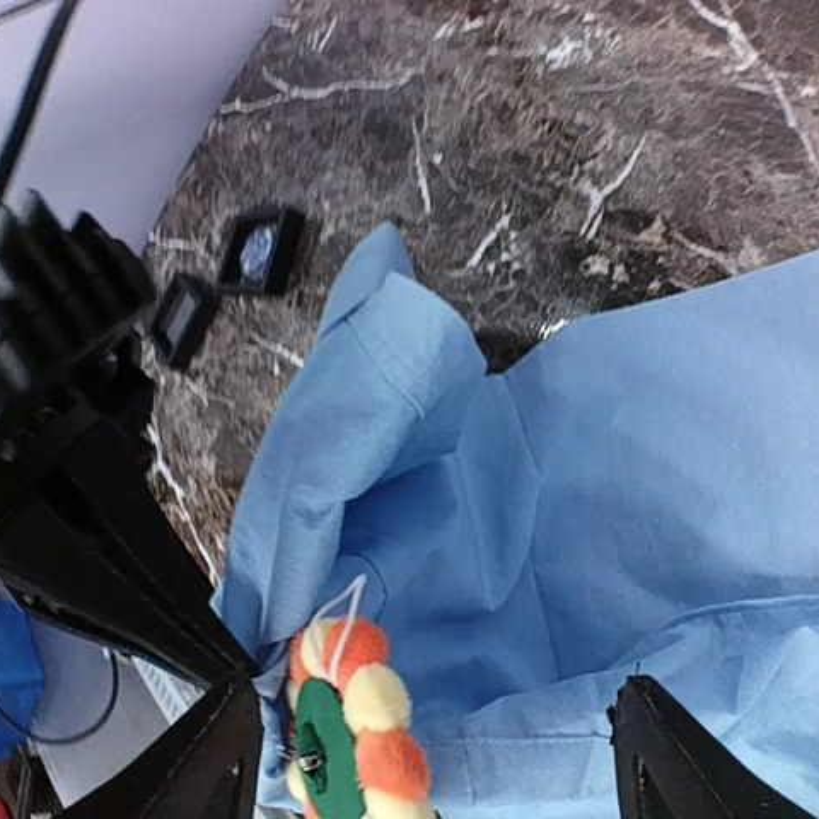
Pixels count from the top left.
remaining stroke from the fingertips to the light blue fabric shirt at (729, 490) = 0.14 metres.
the light blue fabric shirt at (729, 490) left/right of gripper = Right.
